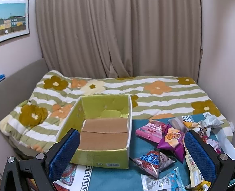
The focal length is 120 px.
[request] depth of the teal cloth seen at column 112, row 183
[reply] 35.8 centimeters
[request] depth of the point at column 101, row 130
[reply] 58.6 centimeters
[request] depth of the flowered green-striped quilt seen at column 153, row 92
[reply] 124.4 centimeters
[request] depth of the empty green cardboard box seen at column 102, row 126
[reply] 60.4 centimeters
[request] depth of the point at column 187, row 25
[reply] 116.7 centimeters
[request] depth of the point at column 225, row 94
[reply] 85.1 centimeters
